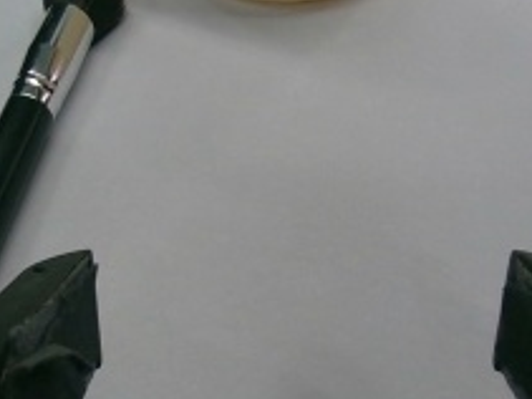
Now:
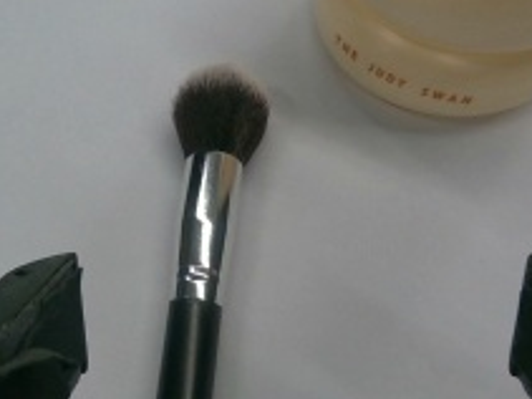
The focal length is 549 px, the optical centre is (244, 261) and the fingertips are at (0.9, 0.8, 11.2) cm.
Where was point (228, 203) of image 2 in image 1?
[75, 49]
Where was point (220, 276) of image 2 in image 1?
[56, 90]
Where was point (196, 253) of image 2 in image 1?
[38, 65]
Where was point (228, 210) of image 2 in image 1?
[74, 54]
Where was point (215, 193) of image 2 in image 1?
[64, 32]
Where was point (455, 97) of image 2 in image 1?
out of view
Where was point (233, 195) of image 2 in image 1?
[81, 45]
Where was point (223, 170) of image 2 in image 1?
[75, 21]
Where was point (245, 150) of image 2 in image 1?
[100, 18]
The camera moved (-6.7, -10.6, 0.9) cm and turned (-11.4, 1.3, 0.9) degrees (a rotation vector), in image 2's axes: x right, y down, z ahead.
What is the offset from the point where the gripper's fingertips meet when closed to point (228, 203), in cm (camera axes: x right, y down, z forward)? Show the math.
Match in image 1: (75, 49)
Lens distortion: small
Without the rotation = (75, 49) rotated by (11.4, -1.3, -0.9) degrees = (38, -88)
Shift in y = -88 − 203 = -291 px
Pixels from centre = -88 − 261 = -349 px
Depth = (focal length × move down − pixels from centre × move ahead) / shift = (549 × (-10.6) − (-349) × 0.9) / (-291) = (-5819.4 − (-314.1)) / (-291) = -5505.3 / (-291) = 18.9 cm
Right of the camera = (x − centre x) × depth / focal length = (228 − 244) × 18.9 / 549 = -0.6 cm
Down from the camera = (y − centre y) × depth / focal length = (203 − 261) × 18.9 / 549 = -2.0 cm
From the fingertips = (right, down, depth) − fingertips = (-0.6, -2.0, 18.9) − (0.9, 0.8, 11.2) = (-1.5, -2.8, 7.7) cm
Would the fingertips close on that exact spot? no
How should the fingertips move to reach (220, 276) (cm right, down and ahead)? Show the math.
Match in image 1: (56, 90)
Lens distortion: small
Without the rotation = (56, 90) rotated by (11.4, -1.3, -0.9) degrees = (21, -38)
Shift in y = -38 − 276 = -314 px
Pixels from centre = -38 − 261 = -299 px
Depth = (focal length × move down − pixels from centre × move ahead) / shift = (549 × (-10.6) − (-299) × 0.9) / (-314) = (-5819.4 − (-269.1)) / (-314) = -5550.3 / (-314) = 17.7 cm
Right of the camera = (x − centre x) × depth / focal length = (220 − 244) × 17.7 / 549 = -0.8 cm
Down from the camera = (y − centre y) × depth / focal length = (276 − 261) × 17.7 / 549 = 0.5 cm
From the fingertips = (right, down, depth) − fingertips = (-0.8, 0.5, 17.7) − (0.9, 0.8, 11.2) = (-1.7, -0.3, 6.5) cm
Would the fingertips close on that exact spot? no
